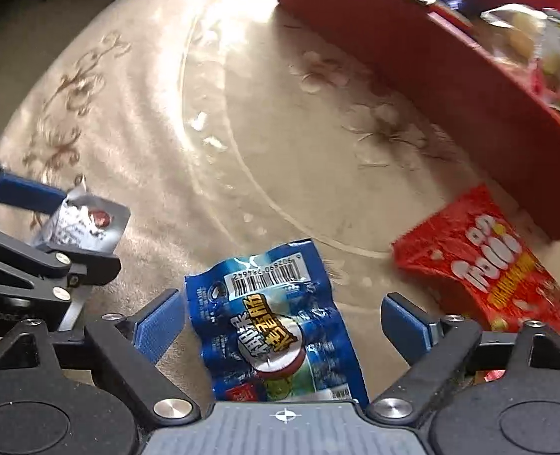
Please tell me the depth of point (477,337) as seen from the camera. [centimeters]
8.2 cm.
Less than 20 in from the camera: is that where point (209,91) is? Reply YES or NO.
YES.
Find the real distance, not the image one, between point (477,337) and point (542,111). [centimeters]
13.6 cm.
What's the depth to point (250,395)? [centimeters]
14.6 cm.
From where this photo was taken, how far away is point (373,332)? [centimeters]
17.7 cm.
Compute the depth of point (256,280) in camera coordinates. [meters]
0.161 m.
